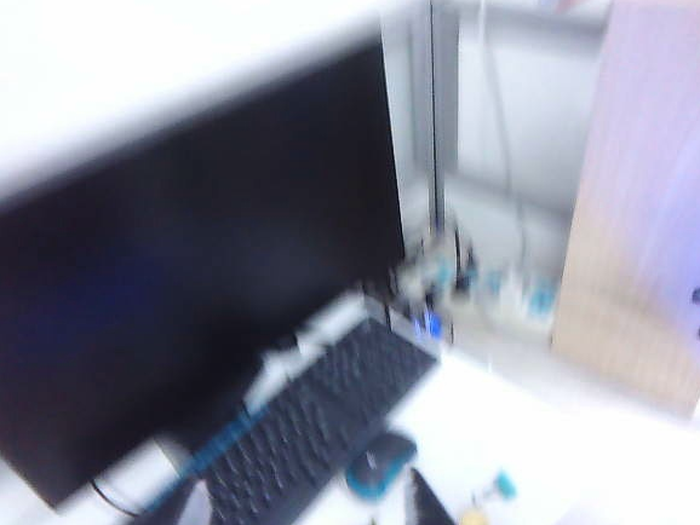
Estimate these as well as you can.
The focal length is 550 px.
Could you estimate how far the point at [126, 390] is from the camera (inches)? Approximately 23.3 inches.
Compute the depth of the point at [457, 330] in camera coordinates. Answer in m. It's roughly 0.914 metres from the lens.
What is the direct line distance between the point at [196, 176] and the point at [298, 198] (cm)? I'd say 13.7 centimetres.
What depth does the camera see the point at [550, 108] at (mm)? Roughly 798 millimetres.
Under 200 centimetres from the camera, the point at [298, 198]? yes
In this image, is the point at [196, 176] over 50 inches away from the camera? no
